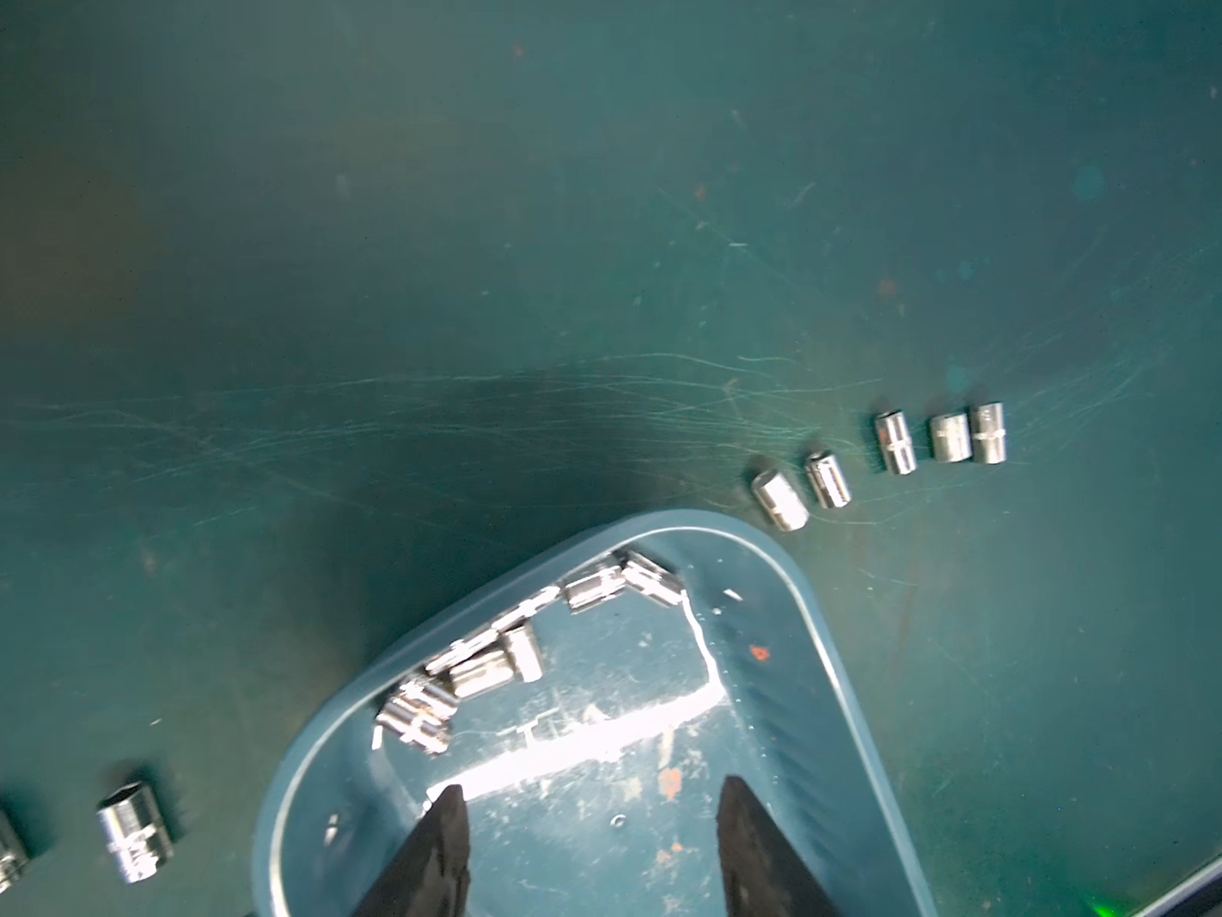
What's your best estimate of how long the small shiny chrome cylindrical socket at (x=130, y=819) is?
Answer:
Approximately 0.03 m.
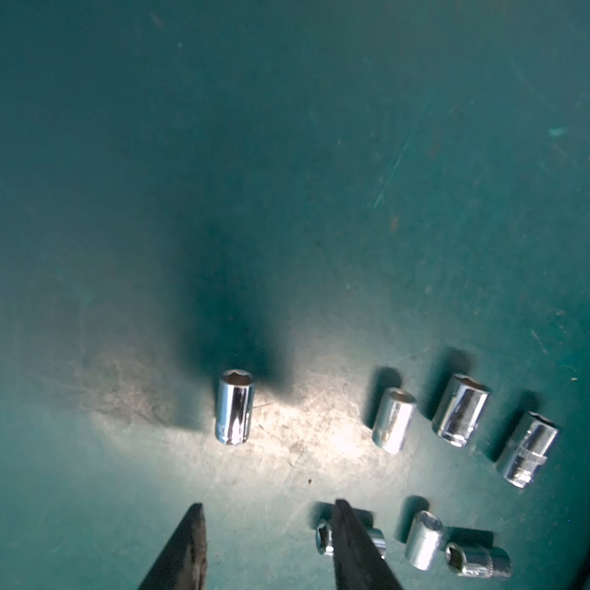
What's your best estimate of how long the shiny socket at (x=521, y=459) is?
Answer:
Approximately 0.03 m.
